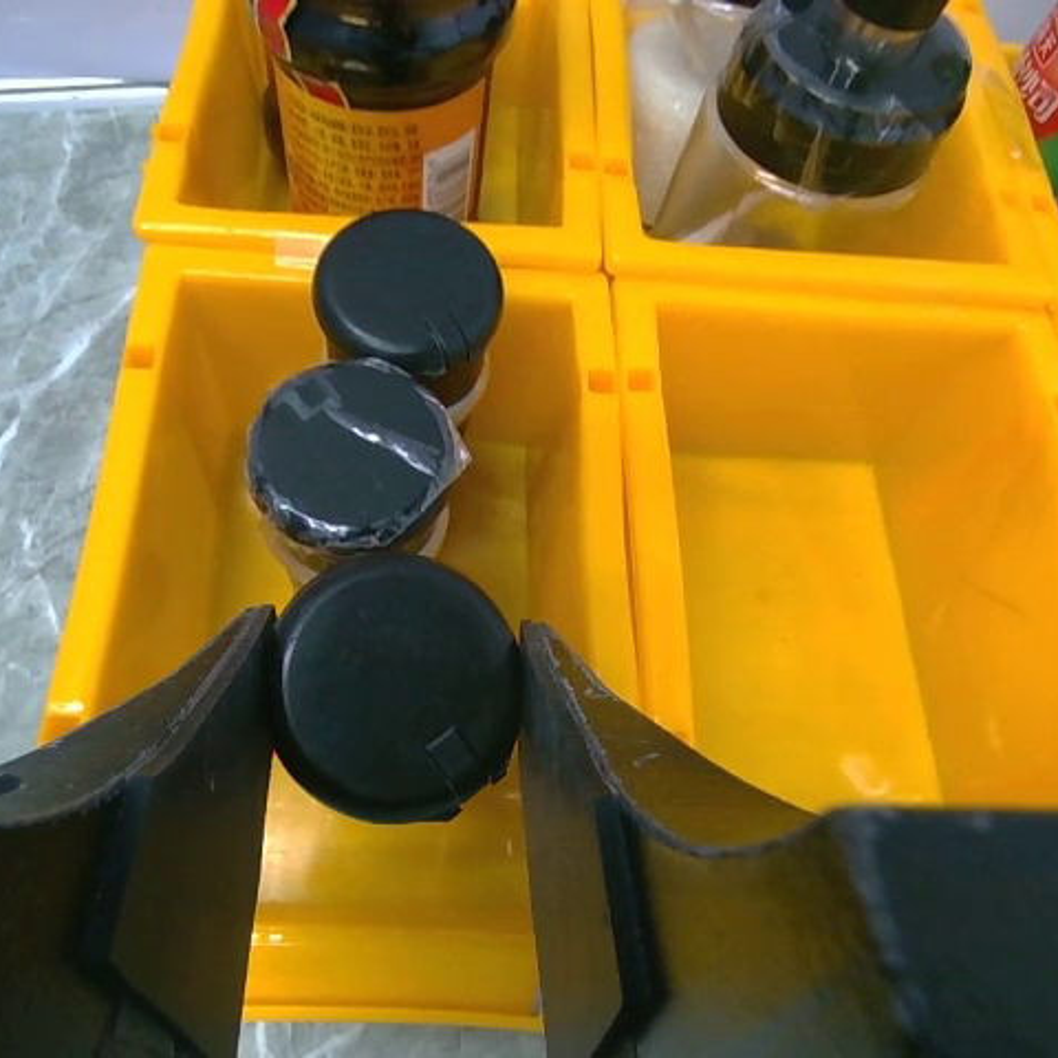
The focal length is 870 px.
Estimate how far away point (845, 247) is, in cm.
23.5
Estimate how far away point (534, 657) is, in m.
0.125
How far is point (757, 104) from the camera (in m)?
0.215
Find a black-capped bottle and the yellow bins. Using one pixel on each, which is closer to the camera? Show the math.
Black-capped bottle: at (393, 675), depth ≈ 12.9 cm
Yellow bins: at (838, 552), depth ≈ 28.0 cm
Depths: 12.9 < 28.0
Answer: black-capped bottle
